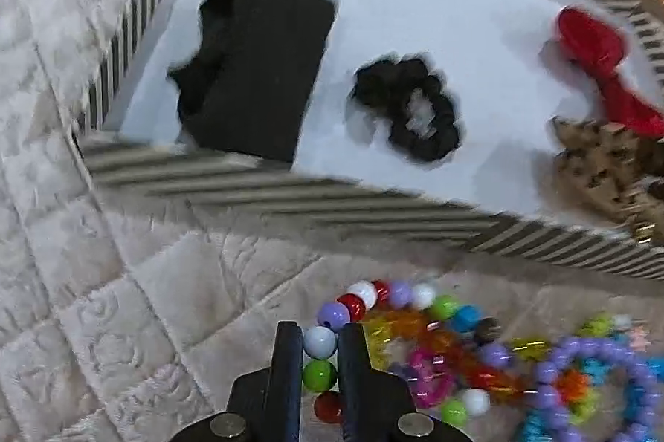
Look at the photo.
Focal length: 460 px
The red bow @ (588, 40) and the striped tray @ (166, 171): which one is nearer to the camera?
the striped tray

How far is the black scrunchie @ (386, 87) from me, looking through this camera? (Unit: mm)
178 mm

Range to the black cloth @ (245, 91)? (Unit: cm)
13.7 cm

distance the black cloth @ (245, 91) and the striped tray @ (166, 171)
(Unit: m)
0.036 m

